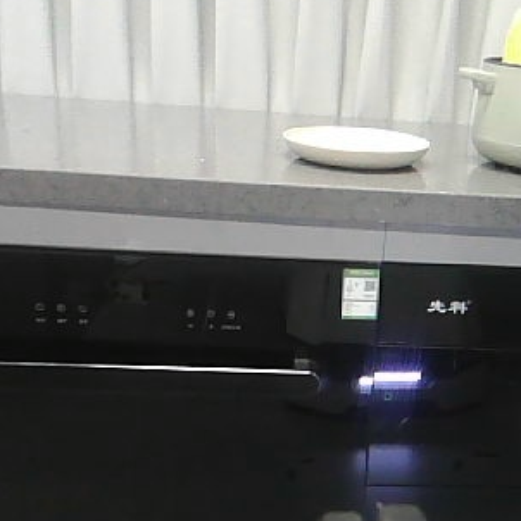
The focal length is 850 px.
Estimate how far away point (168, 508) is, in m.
1.129
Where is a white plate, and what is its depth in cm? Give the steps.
Pixel: (337, 154)
Edges: (290, 147), (428, 147)
Apparent size = 428 − 290 = 138 px
Actual size ≈ 18.8 cm
Distance from the camera = focal length × actual size ÷ apparent size = 850 × 18.8 ÷ 138 = 115.8 cm
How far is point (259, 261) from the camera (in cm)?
101.4
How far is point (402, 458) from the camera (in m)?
1.132
